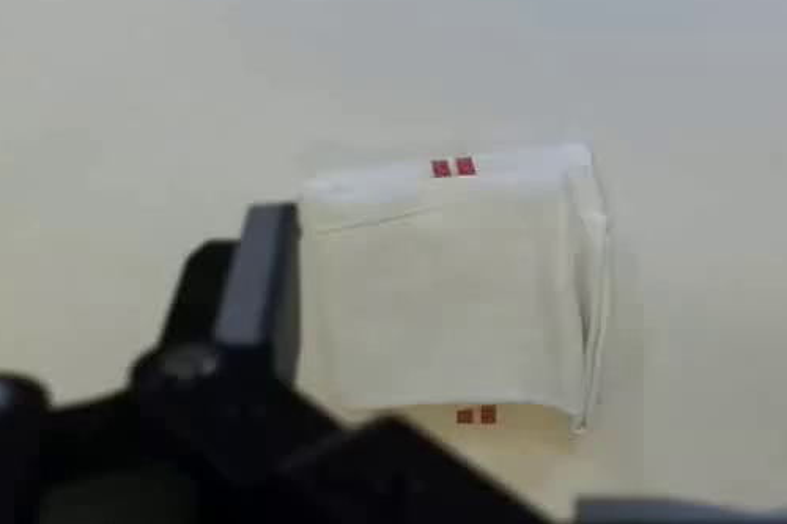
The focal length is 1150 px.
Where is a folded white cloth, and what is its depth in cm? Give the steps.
Location: (441, 296)
Edges: (452, 407), (454, 161)
Apparent size = √((454 - 452)² + (407 - 161)²) = 246 px
True size ≈ 15.3 cm
Depth = focal length × true size / apparent size = 1150 × 15.3 / 246 = 71.5 cm
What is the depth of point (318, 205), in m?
0.687
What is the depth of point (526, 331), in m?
0.693
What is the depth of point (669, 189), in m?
0.681
